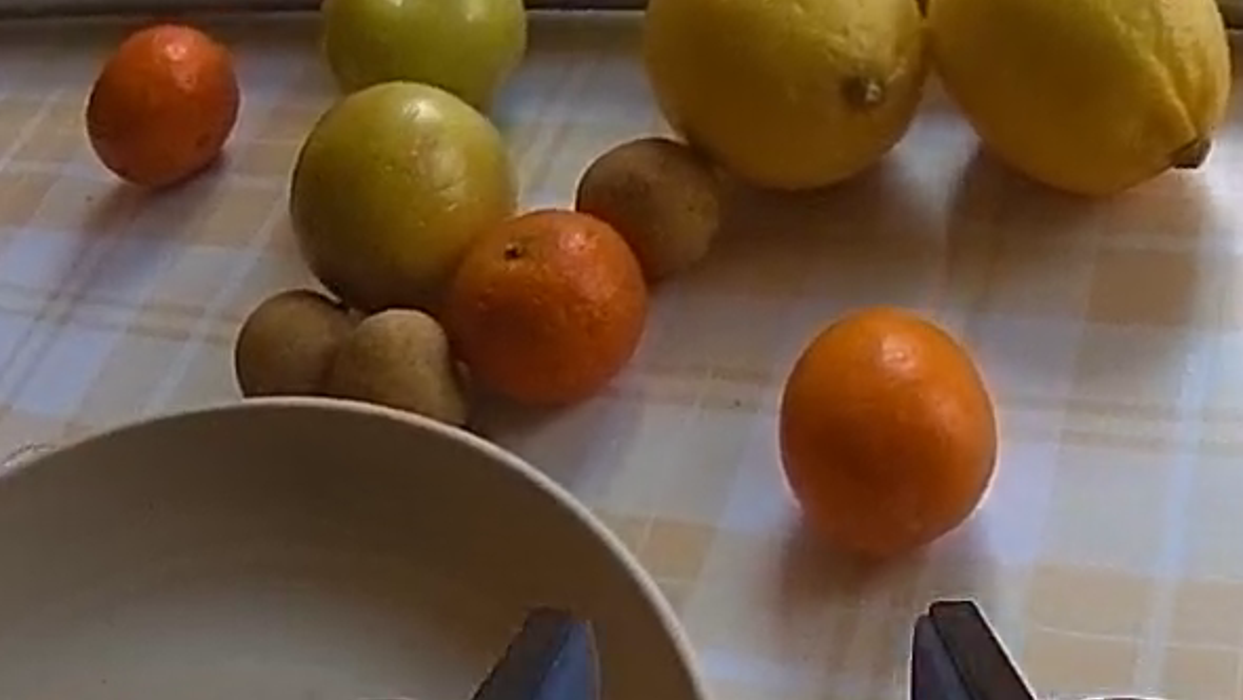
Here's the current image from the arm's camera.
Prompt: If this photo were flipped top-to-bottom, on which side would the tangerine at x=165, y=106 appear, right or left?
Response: left

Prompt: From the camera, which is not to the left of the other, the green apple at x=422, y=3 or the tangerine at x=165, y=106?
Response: the green apple

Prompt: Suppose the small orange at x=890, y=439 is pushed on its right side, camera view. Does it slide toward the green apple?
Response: yes

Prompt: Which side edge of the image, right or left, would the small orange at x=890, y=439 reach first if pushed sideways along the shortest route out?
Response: right

